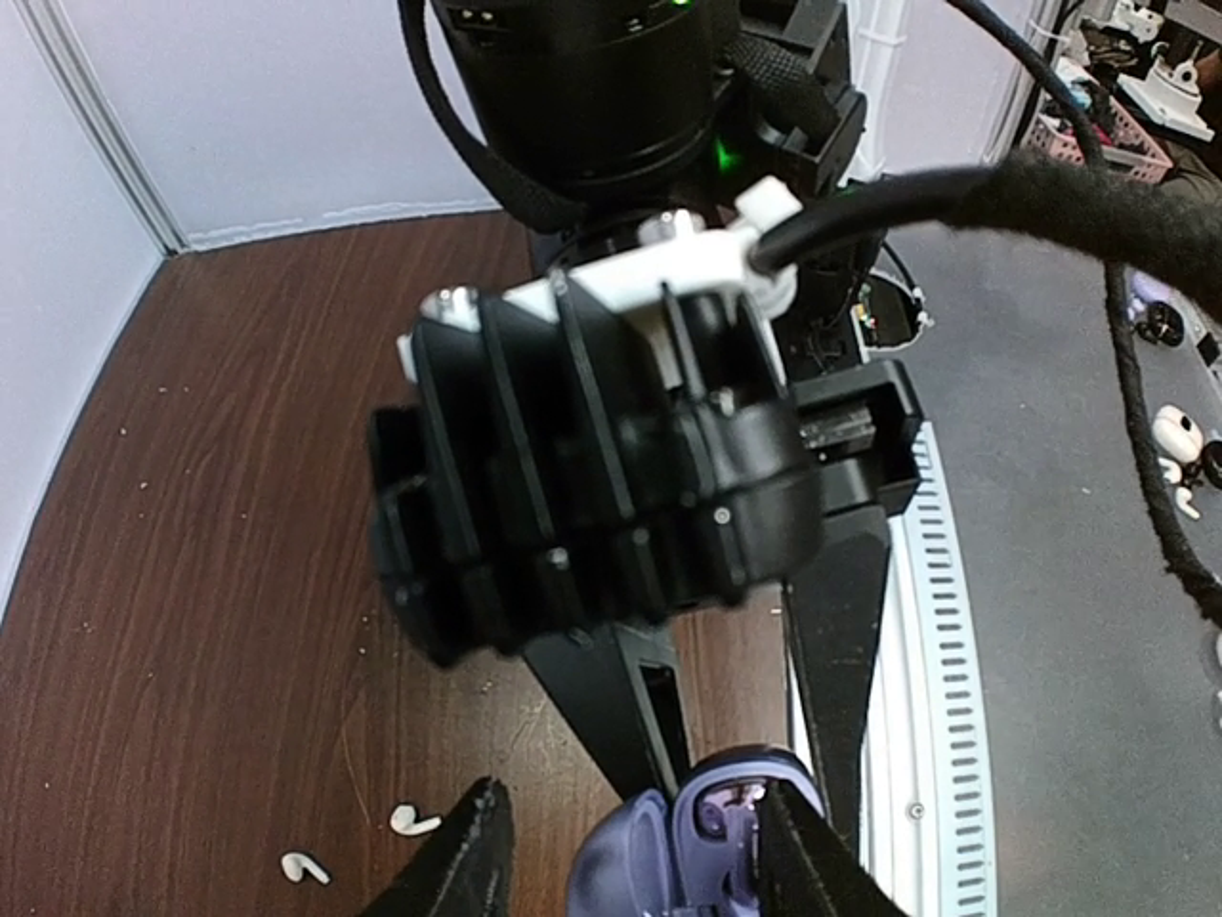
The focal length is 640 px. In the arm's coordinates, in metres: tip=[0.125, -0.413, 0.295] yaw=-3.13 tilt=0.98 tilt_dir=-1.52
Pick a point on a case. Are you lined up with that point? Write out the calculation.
Case: pixel (615, 864)
Going straight down, the gripper lands at: (635, 812)
Gap right in the picture ≈ -0.003 m
Gap up in the picture ≈ -0.009 m
Picture right, in the arm's axes = (cos(yaw), sin(yaw)) = (cos(-3.13), sin(-3.13)) = (-1.000, -0.012)
Picture up, in the arm's axes = (-sin(yaw), cos(yaw)) = (0.012, -1.000)
Move = gap right × picture right + gap up × picture up = -0.003 × (-1.000, -0.012) + (-0.009) × (0.012, -1.000) = (0.003, 0.009) m
Goal = tip + move = (0.125, -0.413) + (0.003, 0.009) = (0.128, -0.404) m
Distance to move = √(0.003² + 0.009²) = 0.009 m
Lined up (within 0.02 m)? 0.009 < 0.02, so yes
